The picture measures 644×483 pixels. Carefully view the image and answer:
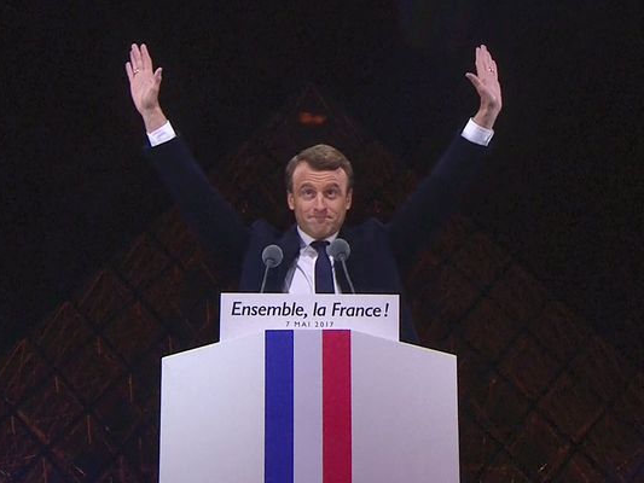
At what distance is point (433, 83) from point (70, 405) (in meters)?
1.86

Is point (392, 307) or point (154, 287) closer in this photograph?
point (392, 307)

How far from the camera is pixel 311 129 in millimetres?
8180

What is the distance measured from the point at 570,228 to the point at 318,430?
13.1 ft

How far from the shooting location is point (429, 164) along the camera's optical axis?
806cm

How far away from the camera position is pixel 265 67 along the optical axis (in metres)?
8.09

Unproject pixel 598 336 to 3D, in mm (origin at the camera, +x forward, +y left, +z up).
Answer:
(7818, -1025, -351)

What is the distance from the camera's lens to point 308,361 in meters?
4.03

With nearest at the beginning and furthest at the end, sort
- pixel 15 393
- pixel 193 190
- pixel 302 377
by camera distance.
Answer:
pixel 302 377
pixel 193 190
pixel 15 393

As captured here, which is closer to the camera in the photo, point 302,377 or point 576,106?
point 302,377

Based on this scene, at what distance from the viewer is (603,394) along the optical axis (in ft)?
25.5

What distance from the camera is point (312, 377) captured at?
13.2 feet

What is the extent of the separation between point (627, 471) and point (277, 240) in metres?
2.45

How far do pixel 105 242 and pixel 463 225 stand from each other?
1365mm

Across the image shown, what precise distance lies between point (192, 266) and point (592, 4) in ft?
6.00

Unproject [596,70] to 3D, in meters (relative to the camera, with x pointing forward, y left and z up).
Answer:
(7.99, -1.04, 0.65)

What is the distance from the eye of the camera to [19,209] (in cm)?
766

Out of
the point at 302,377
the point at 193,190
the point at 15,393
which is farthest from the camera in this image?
the point at 15,393

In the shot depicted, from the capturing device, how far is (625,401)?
778cm

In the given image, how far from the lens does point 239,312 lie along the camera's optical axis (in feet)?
14.5

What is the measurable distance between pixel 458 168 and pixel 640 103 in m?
2.34

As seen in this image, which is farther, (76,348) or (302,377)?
(76,348)

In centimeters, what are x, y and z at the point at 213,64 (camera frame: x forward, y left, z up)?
(804, 41, 68)
